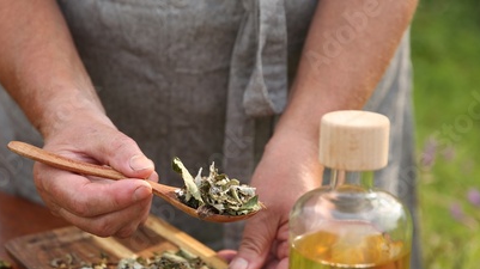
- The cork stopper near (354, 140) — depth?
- About 73.5 cm.
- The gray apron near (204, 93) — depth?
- About 115.6 cm.
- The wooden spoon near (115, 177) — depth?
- About 91.5 cm.
